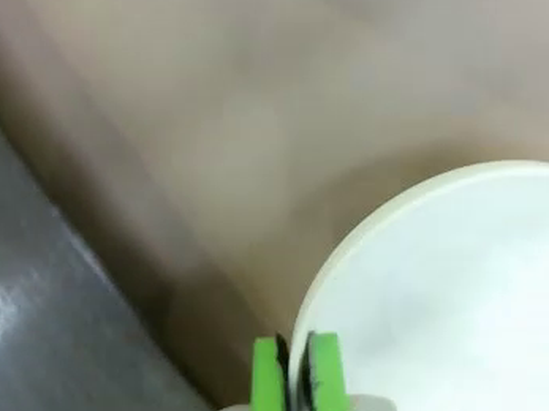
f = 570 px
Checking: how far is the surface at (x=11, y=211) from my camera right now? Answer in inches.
Around 7.5 in.
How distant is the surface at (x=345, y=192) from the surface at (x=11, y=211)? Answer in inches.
Around 4.6 in.
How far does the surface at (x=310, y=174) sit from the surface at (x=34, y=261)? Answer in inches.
Around 4.1 in.
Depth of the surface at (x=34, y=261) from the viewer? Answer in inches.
Around 7.7 in.
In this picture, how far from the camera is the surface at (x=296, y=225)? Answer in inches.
Around 7.4 in.
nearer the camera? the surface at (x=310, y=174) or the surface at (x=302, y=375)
The surface at (x=302, y=375).
